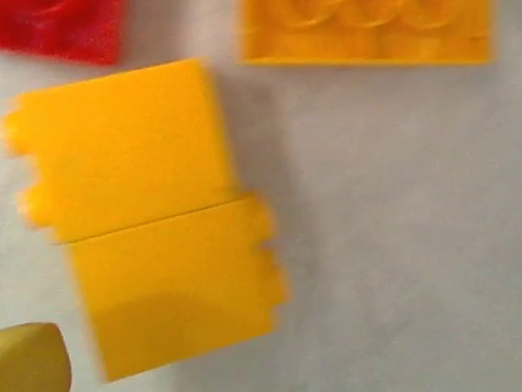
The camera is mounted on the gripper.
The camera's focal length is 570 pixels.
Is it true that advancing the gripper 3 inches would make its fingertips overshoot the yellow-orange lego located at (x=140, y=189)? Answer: yes
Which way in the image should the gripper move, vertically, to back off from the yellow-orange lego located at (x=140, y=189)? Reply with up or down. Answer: down
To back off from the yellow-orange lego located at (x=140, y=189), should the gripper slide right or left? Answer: right
